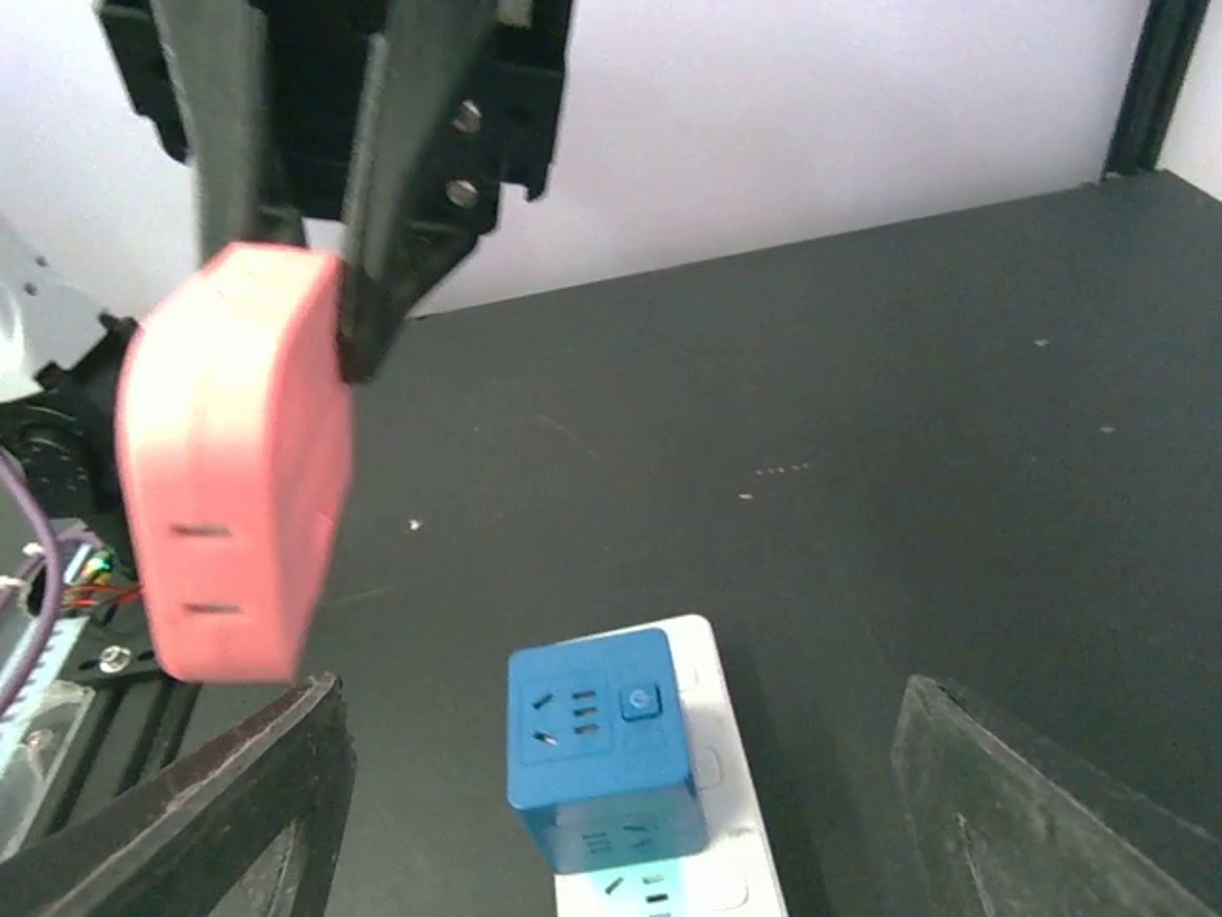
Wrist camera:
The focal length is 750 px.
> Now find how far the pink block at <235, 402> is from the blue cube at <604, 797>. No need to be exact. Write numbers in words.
Nineteen centimetres
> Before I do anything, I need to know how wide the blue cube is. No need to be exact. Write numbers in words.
Six centimetres
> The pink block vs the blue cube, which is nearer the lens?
The pink block
